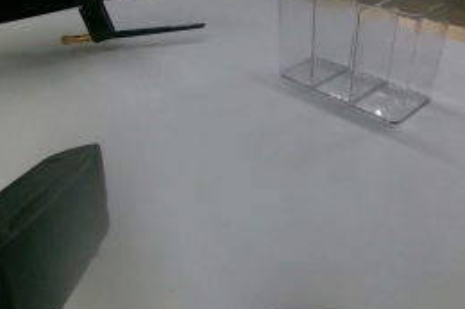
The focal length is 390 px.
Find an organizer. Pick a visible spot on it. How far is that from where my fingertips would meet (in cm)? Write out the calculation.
Where the fingertips would meet: pixel (287, 154), depth ≈ 11.2 cm
Organizer: pixel (363, 9), depth ≈ 27.0 cm
Ahead = object depth - fingertip depth = 27.0 - 11.2 = 15.8 cm
Right of the fingertips ≈ 6.5 cm
Down from the fingertips ≈ -9.1 cm
Total distance = sqrt(ahead^2 + right^2 + down^2) = sqrt(15.8^2 + 6.5^2 + (-9.1)^2) = 19.4 cm
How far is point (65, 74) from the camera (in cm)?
39.1
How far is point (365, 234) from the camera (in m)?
0.208
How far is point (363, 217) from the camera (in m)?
0.219
